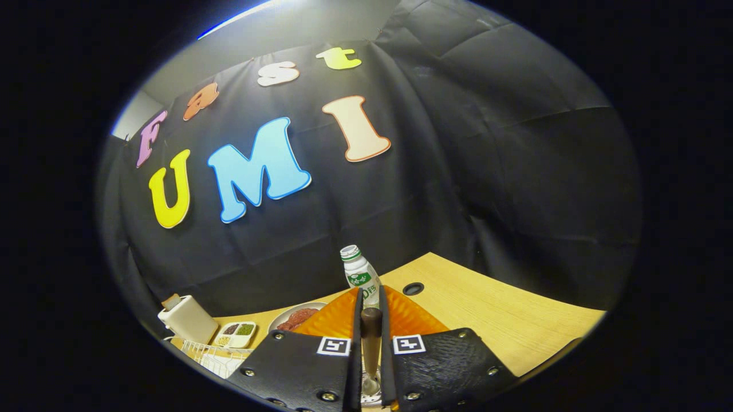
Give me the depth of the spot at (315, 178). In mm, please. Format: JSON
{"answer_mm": 538}

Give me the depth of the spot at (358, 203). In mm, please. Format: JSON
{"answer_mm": 569}

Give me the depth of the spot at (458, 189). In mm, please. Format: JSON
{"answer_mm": 623}

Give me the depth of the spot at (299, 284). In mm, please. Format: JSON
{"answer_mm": 536}

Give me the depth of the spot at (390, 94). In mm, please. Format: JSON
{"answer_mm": 569}

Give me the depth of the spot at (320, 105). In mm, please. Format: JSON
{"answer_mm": 526}

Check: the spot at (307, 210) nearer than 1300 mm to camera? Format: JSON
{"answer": true}

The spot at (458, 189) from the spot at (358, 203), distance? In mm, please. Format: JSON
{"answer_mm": 367}

